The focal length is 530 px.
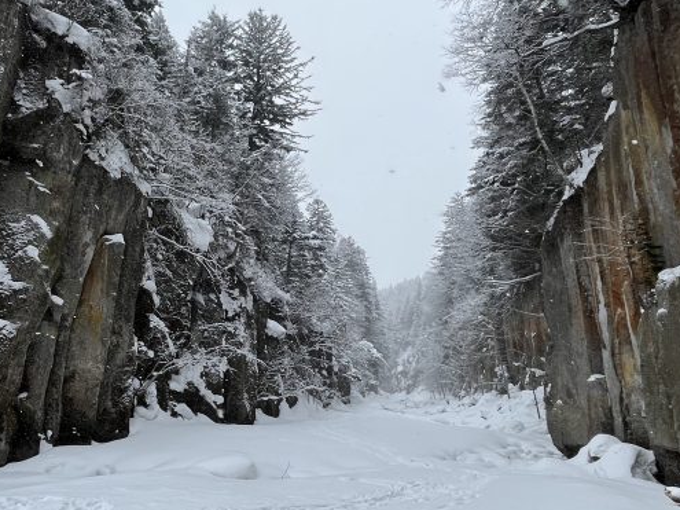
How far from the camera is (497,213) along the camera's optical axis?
70.0 feet

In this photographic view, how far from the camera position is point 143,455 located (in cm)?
953

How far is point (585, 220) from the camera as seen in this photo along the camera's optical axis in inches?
549

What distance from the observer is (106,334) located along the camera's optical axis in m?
11.3

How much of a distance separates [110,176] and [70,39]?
2936 millimetres

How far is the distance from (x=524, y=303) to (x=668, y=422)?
1620 cm

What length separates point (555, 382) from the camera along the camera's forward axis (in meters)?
17.4

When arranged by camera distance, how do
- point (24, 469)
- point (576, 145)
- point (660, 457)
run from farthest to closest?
point (576, 145) > point (660, 457) > point (24, 469)

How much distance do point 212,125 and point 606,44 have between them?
13.1 m

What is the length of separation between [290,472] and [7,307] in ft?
18.5

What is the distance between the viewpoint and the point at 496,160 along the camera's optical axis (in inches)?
803

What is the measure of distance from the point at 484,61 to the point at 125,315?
12.0m

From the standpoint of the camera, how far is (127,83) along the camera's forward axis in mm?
11711

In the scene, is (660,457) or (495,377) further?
(495,377)

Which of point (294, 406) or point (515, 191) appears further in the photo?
point (294, 406)

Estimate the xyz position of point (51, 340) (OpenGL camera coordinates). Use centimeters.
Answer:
(-537, -155, -941)

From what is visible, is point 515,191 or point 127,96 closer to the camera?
point 127,96

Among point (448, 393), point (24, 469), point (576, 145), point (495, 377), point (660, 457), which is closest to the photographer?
point (24, 469)

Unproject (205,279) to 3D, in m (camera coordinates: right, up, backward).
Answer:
(-4.59, -0.77, -17.42)

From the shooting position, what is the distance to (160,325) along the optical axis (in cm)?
1478

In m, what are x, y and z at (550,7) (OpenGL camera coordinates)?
(5.27, 6.39, -13.87)

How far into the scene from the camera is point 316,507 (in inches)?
276

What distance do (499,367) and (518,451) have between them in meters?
18.4
